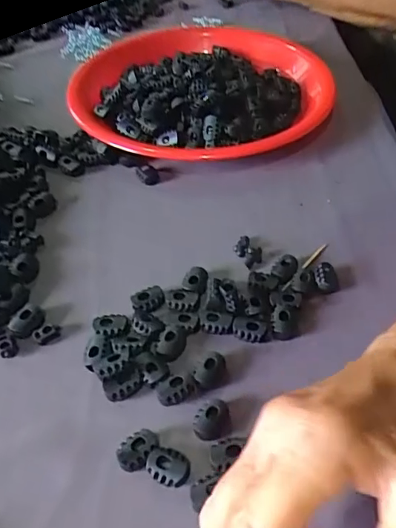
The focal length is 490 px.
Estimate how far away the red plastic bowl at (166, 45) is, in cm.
50.0
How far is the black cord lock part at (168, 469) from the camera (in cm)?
25.7
